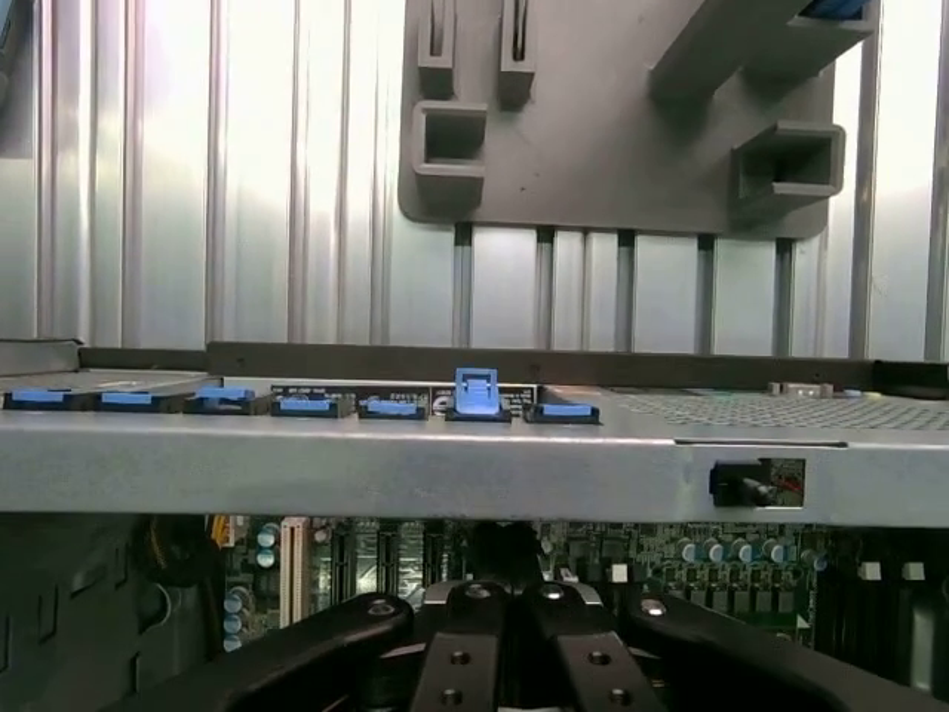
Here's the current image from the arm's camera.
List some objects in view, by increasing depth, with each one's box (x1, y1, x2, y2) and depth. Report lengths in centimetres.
1. black plastic connector: [709, 461, 778, 507]; 11.1 cm
2. blue plastic latch: [12, 390, 67, 403]; 13.2 cm
3. black plastic connector: [95, 392, 188, 414]; 13.2 cm
4. blue plastic latch: [101, 392, 154, 405]; 13.3 cm
5. black plastic connector: [3, 389, 93, 411]; 13.4 cm
6. blue plastic latch: [280, 398, 332, 412]; 13.5 cm
7. black plastic connector: [184, 387, 273, 415]; 13.5 cm
8. blue plastic latch: [366, 400, 418, 417]; 13.6 cm
9. black plastic connector: [522, 403, 601, 426]; 13.6 cm
10. black plastic connector: [359, 400, 429, 421]; 13.6 cm
11. blue plastic latch: [196, 386, 255, 400]; 13.6 cm
12. blue plastic latch: [540, 403, 593, 418]; 13.6 cm
13. black plastic connector: [270, 398, 353, 420]; 13.6 cm
14. blue plastic latch: [455, 368, 501, 415]; 14.8 cm
15. green circuit board: [225, 516, 829, 650]; 26.9 cm
16. gray plastic tool holder: [399, 0, 876, 239]; 27.7 cm

